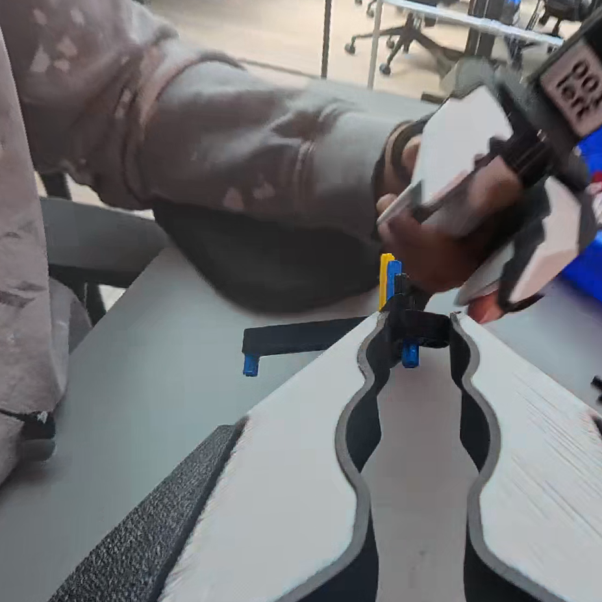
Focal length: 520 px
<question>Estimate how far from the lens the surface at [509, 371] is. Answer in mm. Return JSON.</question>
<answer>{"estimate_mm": 101}</answer>
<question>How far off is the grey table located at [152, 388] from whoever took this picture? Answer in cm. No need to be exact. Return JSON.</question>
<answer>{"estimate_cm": 30}</answer>
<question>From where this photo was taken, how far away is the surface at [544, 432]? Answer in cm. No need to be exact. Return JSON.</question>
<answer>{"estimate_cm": 8}</answer>
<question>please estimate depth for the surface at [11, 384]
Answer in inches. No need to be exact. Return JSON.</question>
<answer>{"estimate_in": 10}</answer>
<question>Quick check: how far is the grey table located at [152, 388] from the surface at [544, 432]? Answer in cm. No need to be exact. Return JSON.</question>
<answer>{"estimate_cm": 24}</answer>
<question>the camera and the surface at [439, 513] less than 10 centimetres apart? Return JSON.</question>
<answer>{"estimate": false}</answer>
